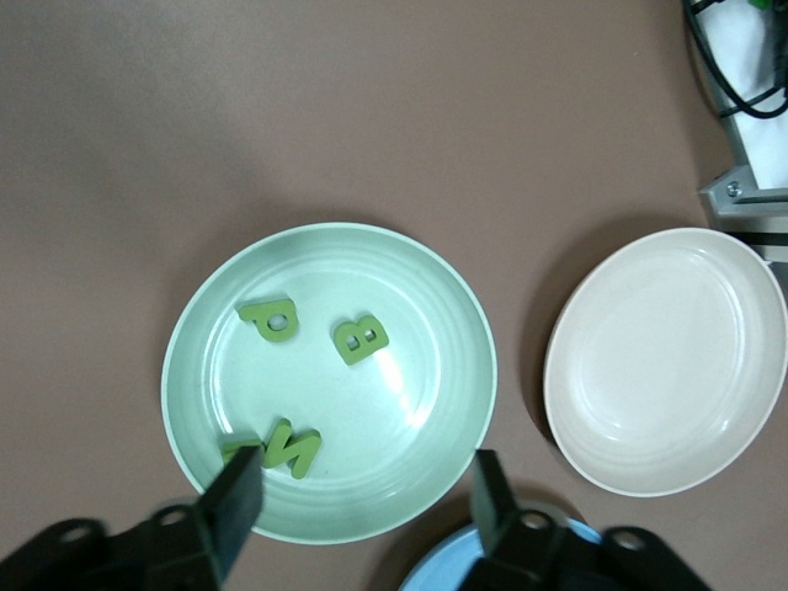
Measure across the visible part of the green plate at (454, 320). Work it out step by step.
Real span ≈ 19.3 cm
Edges: (206, 281), (453, 485)
Span in pixels = √((453 - 206)² + (485 - 281)²) = 320 px
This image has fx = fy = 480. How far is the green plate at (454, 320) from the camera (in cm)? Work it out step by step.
Distance from the camera = focal length × real span / span in pixels = 480 × 19.3 / 320 = 28.9 cm
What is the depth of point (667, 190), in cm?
34.1
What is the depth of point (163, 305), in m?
0.275
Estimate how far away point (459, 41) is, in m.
0.291
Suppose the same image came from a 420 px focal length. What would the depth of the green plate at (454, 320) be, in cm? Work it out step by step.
Distance from the camera = focal length × real span / span in pixels = 420 × 19.3 / 320 = 25.3 cm
